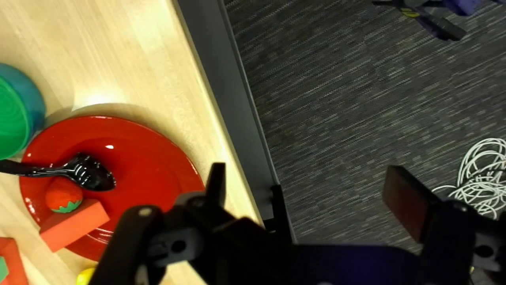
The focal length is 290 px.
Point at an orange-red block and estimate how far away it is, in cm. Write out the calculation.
Location: (75, 223)
Endpoints: (67, 213), (81, 237)
Size in pixels = √((81 - 67)² + (237 - 213)²) = 28 px
Physical size ≈ 3.8 cm
Depth = focal length · physical size / size in pixels = 290 · 3.8 / 28 = 39.4 cm
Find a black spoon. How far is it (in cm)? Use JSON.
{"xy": [91, 174], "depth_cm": 39.1}
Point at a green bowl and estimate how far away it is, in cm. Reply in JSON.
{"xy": [14, 114], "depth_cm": 36.7}
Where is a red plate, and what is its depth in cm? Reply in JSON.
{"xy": [142, 158], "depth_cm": 40.0}
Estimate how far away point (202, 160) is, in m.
0.409
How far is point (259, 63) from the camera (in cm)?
124.2
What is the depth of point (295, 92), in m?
1.296
